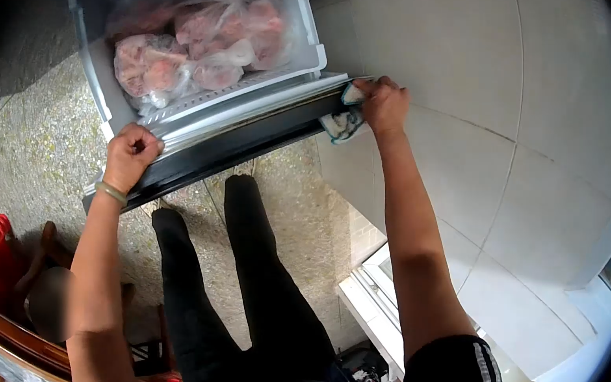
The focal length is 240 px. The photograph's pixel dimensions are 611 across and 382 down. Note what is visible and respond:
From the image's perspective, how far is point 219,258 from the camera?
1.132 metres

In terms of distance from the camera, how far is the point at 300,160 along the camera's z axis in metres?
1.061

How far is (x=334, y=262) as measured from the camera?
153.8cm

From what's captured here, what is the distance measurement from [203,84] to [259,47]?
133mm

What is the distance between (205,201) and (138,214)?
1.027 feet

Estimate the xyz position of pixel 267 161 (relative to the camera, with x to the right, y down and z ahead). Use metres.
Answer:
(-0.156, -0.120, 0.987)

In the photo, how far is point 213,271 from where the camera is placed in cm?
114.6

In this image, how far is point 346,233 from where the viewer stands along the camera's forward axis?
144.8 centimetres

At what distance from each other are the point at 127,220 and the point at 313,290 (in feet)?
4.140

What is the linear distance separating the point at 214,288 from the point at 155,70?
3.917 ft

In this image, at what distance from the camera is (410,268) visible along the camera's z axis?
29.7 centimetres

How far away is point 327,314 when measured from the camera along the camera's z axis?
1833 millimetres

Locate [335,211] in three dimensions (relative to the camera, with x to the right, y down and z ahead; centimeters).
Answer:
(16.6, 11.2, 131.8)

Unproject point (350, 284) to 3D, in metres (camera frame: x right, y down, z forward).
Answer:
(0.332, 0.675, 1.639)

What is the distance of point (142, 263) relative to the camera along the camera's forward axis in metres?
0.943

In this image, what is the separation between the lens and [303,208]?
1215mm
